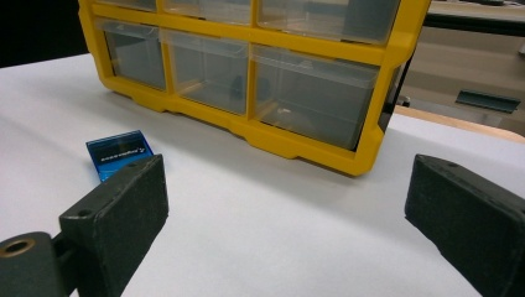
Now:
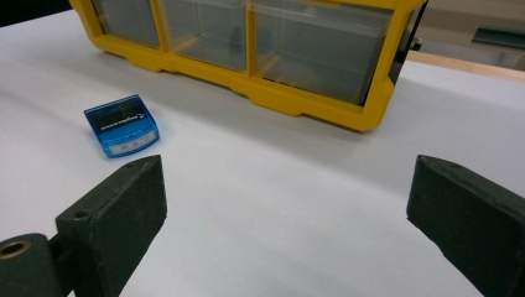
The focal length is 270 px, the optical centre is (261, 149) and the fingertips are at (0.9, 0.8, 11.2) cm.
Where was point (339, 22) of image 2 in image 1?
[332, 75]
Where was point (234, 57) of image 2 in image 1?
[234, 102]
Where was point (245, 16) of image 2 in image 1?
[247, 65]
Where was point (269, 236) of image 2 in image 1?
[261, 276]
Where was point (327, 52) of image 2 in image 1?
[321, 101]
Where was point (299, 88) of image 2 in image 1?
[294, 132]
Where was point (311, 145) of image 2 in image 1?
[305, 187]
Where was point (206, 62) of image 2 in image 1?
[208, 105]
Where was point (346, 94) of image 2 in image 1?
[338, 140]
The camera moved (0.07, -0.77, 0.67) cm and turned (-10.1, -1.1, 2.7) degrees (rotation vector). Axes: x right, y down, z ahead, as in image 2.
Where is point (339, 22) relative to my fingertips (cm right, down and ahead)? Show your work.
In image 1: (332, 75)
Lens distortion: small
Without the rotation = (332, 75) rotated by (10.1, 1.1, -2.7) degrees = (338, 16)
Shift in y = 16 - 22 = -6 px, too small to triangulate
Depth ≈ 19.9 cm
Right of the camera = (x - centre x) × depth / focal length = (339 - 261) × 19.9 / 270 = 5.7 cm
Down from the camera = (y - centre y) × depth / focal length = (22 - 149) × 19.9 / 270 = -9.4 cm
Offset = (right, down, depth) - fingertips = (5.7, -9.4, 19.9) - (0.9, 0.8, 11.2) = (4.8, -10.2, 8.7) cm
Between the fingers? no
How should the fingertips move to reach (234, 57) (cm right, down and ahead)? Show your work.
In image 1: (234, 102)
Lens distortion: small
Without the rotation = (234, 102) rotated by (10.1, 1.1, -2.7) degrees = (235, 52)
Shift in y = 52 - 57 = -5 px, too small to triangulate
Depth ≈ 28.3 cm
Right of the camera = (x - centre x) × depth / focal length = (234 - 261) × 28.3 / 270 = -2.8 cm
Down from the camera = (y - centre y) × depth / focal length = (57 - 149) × 28.3 / 270 = -9.6 cm
Offset = (right, down, depth) - fingertips = (-2.8, -9.6, 28.3) - (0.9, 0.8, 11.2) = (-3.7, -10.4, 17.1) cm
Between the fingers? no
